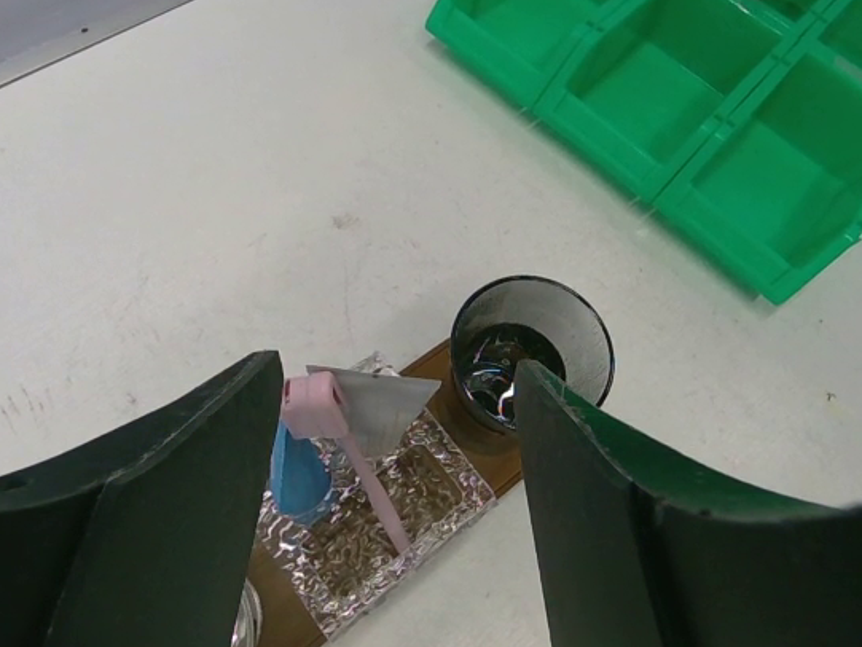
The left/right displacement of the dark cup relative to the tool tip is 6.3 centimeters to the right.
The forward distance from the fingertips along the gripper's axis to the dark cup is 13.5 centimeters.
